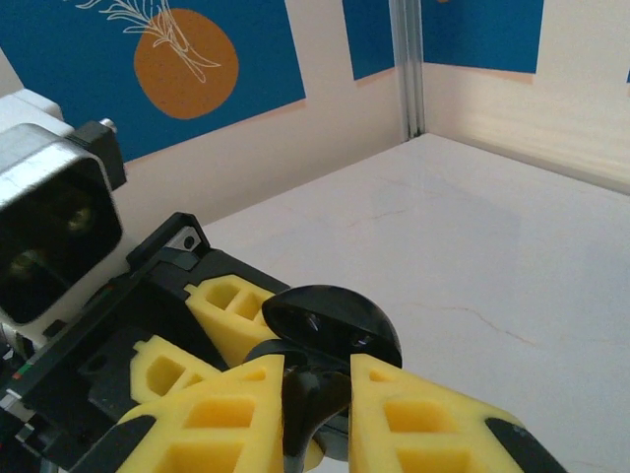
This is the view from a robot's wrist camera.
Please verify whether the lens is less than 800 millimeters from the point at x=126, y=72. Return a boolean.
true
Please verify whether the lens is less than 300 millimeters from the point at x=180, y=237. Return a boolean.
true
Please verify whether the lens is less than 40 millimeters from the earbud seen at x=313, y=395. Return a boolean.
false
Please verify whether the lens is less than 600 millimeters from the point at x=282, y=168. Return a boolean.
false
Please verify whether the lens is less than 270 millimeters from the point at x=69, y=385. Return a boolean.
true
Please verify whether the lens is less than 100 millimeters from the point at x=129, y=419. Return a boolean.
true
